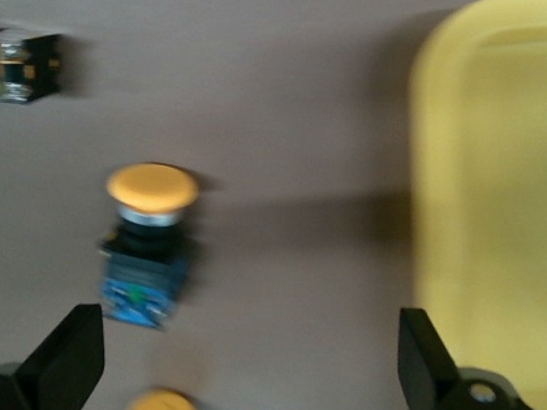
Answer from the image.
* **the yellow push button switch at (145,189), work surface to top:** 0.030 m
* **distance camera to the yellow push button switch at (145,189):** 0.238 m
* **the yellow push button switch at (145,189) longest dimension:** 0.041 m
